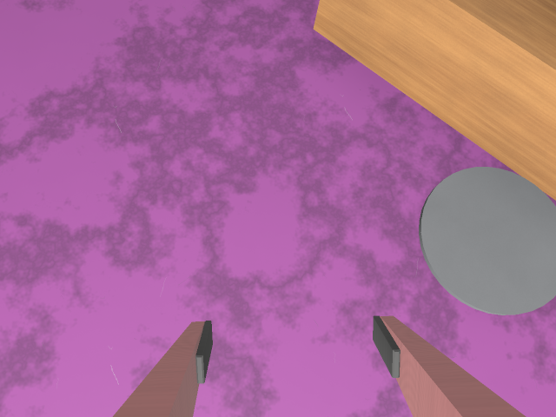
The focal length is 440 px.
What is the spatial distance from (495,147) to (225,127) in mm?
183

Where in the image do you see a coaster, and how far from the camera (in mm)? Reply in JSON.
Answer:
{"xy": [494, 241], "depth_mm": 290}

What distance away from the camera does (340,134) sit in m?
0.31

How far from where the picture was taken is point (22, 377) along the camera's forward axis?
24.6 cm

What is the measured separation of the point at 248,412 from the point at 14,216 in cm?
18.6

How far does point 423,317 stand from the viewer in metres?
0.28

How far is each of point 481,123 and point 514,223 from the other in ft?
0.23

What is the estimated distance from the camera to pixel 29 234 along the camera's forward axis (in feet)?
0.89

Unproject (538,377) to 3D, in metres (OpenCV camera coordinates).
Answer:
(0.154, 0.100, 0.270)

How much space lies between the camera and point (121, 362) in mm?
253

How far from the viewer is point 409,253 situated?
0.942ft

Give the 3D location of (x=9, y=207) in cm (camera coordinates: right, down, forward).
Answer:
(-16.9, -0.1, 27.5)

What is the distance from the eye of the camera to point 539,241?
29.2 centimetres

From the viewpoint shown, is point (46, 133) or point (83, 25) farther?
point (83, 25)

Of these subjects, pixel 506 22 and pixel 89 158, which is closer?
pixel 89 158

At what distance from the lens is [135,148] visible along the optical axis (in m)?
0.29

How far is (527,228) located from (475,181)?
0.145 ft
